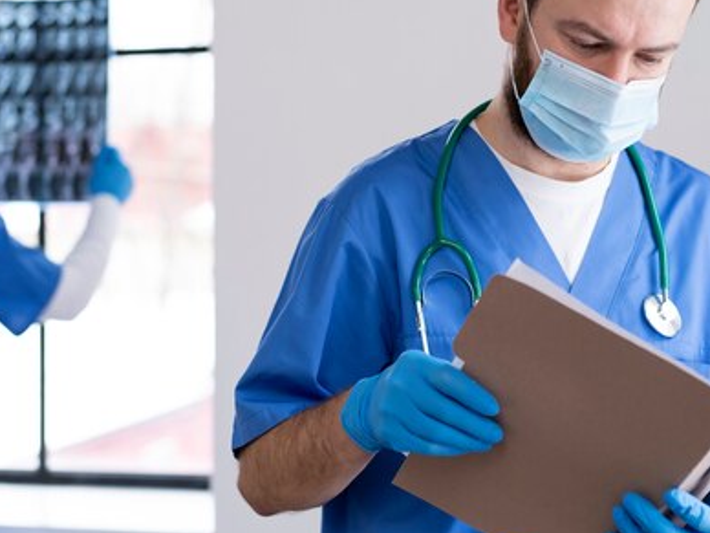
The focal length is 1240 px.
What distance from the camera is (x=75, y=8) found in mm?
2238

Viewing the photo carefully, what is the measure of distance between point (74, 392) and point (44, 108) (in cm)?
72

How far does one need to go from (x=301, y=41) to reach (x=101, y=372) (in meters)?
0.96

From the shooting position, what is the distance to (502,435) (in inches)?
40.2

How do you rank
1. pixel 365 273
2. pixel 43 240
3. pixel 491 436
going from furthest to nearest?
1. pixel 43 240
2. pixel 365 273
3. pixel 491 436

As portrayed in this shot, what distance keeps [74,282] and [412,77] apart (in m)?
0.65

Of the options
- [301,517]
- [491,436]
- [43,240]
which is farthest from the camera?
[43,240]

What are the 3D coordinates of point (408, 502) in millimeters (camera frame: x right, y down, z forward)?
(51, 225, 1198)

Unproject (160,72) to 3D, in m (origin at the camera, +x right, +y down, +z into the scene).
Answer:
(-0.41, -0.41, 2.58)

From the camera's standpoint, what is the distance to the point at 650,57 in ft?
4.09

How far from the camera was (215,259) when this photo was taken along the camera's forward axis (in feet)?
7.19

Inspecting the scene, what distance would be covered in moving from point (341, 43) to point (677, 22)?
96 centimetres

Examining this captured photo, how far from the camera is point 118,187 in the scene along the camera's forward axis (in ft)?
6.75

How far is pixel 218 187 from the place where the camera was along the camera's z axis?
2179 millimetres

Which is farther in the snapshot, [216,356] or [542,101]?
[216,356]

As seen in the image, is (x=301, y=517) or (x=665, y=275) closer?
(x=665, y=275)

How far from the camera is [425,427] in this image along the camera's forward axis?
101cm

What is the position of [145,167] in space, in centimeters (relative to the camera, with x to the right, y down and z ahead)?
(-45, -21, 266)

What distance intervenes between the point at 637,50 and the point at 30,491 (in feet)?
5.91

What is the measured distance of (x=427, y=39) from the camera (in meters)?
2.08

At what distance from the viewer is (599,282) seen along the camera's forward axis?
1243 millimetres

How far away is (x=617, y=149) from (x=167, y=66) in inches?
59.0

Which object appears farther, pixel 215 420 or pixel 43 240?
pixel 43 240
